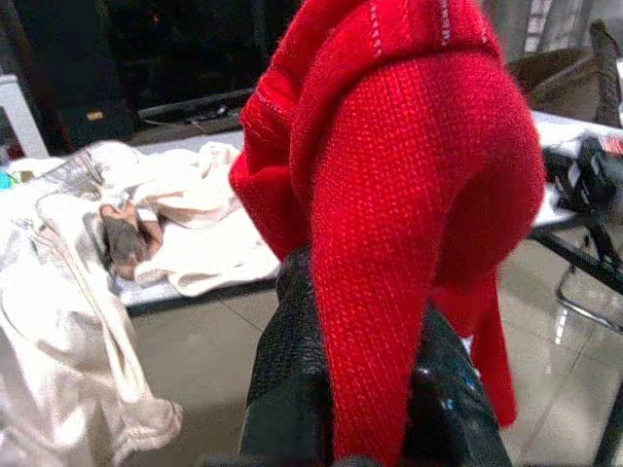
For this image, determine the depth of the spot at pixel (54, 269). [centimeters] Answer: 37.9
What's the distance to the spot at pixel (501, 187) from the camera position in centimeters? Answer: 6.4
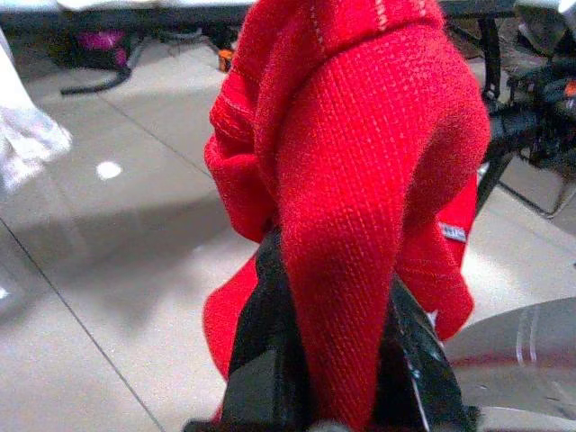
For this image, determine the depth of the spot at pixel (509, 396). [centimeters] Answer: 36.7
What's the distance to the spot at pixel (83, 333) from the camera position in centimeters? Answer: 81.4
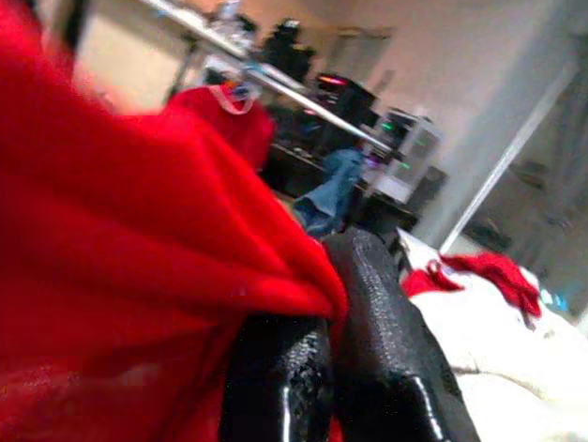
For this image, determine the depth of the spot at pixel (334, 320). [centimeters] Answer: 6.4
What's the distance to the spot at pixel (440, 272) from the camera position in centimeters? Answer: 71.5
